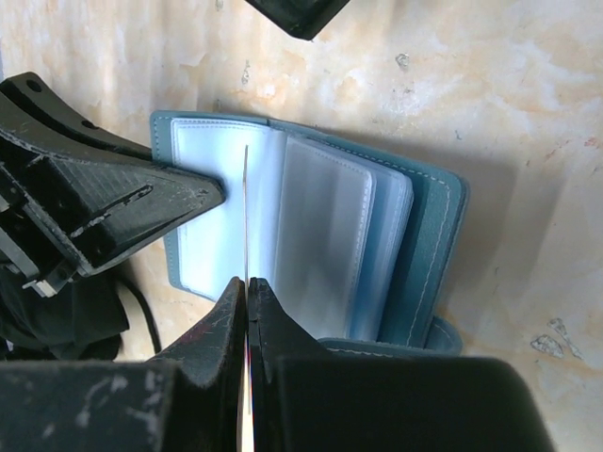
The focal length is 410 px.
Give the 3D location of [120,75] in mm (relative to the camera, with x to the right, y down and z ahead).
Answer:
(-127, -105, 274)

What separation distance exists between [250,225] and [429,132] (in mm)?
87

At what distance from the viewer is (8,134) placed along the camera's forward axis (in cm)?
16.5

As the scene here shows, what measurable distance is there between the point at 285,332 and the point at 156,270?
0.732ft

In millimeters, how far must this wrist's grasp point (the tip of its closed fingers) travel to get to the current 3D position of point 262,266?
34

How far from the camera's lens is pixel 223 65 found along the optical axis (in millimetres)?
195

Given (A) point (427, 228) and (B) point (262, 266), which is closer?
(A) point (427, 228)

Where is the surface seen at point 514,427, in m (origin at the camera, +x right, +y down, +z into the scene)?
(0.016, 0.015, 0.032)

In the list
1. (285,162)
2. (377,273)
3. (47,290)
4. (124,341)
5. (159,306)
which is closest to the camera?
(377,273)

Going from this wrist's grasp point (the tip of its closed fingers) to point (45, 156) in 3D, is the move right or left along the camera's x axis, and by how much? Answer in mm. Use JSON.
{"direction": "left", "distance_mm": 100}

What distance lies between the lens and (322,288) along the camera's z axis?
0.524ft

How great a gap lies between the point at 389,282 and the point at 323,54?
0.288 ft

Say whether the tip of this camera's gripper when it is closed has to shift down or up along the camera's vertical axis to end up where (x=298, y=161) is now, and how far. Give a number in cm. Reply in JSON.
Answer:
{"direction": "up", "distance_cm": 4.6}

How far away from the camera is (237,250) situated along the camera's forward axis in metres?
0.20

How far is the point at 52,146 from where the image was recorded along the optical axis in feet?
0.57

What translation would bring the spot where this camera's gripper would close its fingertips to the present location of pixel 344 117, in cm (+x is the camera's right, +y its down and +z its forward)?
(3.4, -6.2, 0.7)

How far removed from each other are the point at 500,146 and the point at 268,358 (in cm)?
9.0

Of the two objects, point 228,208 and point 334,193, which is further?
point 228,208

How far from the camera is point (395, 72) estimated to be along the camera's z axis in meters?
0.14

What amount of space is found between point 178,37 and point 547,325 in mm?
213

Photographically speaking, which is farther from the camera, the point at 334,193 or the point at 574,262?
the point at 334,193

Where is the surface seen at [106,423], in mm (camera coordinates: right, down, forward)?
(-15, 15, 29)

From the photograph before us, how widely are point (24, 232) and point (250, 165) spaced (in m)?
0.12

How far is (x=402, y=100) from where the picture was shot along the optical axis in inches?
5.42

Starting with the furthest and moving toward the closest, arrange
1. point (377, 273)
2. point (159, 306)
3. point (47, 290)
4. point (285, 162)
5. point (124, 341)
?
1. point (124, 341)
2. point (159, 306)
3. point (47, 290)
4. point (285, 162)
5. point (377, 273)

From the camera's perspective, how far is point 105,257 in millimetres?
201

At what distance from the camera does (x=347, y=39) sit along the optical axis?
0.15 metres
